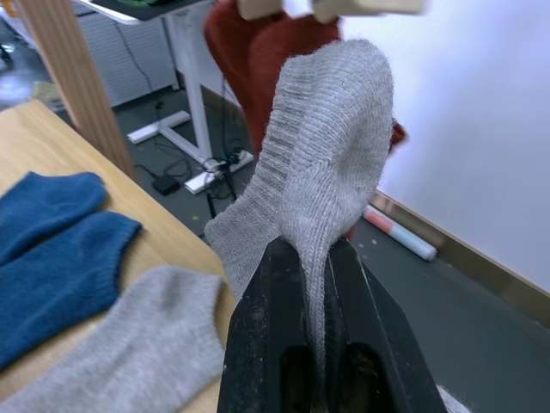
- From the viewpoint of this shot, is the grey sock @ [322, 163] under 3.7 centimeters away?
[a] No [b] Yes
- a
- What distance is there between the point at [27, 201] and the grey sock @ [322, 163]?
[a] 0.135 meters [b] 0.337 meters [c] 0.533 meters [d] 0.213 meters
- b
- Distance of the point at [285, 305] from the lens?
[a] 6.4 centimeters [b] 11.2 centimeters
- a
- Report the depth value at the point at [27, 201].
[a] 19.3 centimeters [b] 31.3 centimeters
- b
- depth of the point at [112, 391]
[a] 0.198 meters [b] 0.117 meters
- a
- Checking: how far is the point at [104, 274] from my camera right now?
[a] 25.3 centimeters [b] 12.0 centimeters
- a
